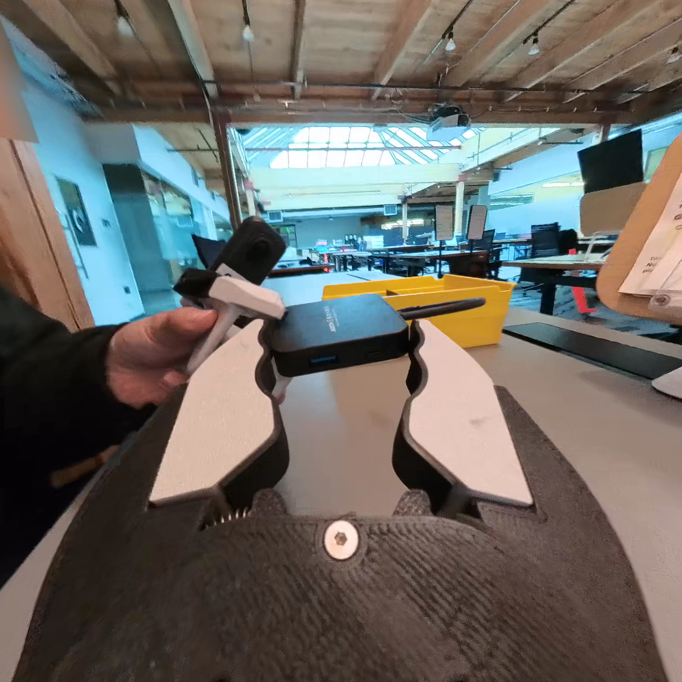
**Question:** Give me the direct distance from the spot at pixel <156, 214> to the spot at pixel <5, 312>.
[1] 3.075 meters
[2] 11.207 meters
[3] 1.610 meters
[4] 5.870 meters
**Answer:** [4]

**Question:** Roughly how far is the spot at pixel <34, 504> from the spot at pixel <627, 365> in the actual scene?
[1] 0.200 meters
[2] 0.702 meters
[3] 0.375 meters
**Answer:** [2]

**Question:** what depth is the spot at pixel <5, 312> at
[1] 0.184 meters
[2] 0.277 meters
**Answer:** [2]

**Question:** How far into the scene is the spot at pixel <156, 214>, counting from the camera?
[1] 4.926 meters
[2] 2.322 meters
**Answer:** [1]

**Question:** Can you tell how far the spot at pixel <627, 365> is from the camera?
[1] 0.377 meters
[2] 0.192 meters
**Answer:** [1]

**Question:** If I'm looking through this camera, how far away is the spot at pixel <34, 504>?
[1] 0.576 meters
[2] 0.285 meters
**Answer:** [2]

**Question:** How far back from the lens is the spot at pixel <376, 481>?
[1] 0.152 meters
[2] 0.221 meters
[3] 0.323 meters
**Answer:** [2]

